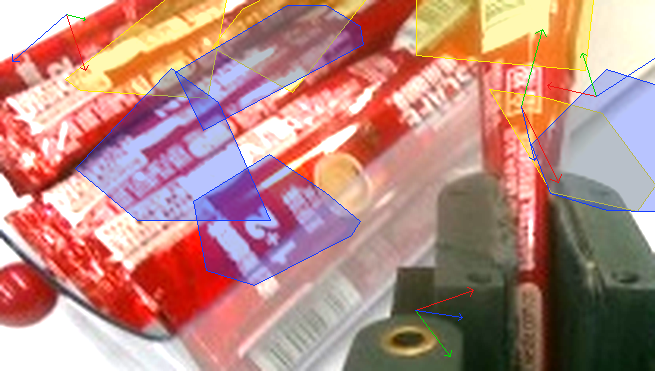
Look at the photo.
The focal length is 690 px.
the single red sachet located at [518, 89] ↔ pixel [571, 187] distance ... 20 mm
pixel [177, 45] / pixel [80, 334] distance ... 93 mm
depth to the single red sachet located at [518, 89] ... 104 mm
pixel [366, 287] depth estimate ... 202 mm
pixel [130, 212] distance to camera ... 181 mm
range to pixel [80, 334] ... 223 mm
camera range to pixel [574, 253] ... 78 mm
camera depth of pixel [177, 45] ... 225 mm
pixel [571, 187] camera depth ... 91 mm
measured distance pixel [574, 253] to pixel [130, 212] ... 129 mm
